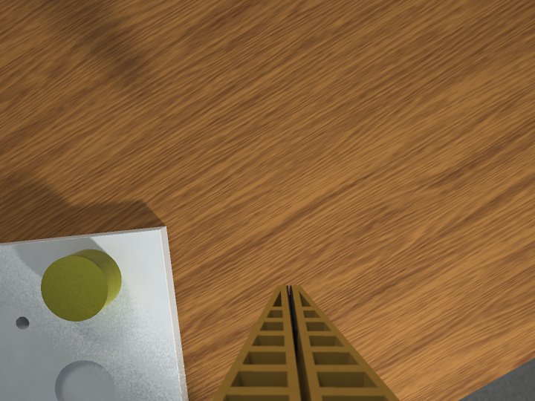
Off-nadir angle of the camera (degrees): 4
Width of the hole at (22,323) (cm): 1.0
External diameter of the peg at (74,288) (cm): 4.5
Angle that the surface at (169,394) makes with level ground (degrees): 0
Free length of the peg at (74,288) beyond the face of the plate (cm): 2.1
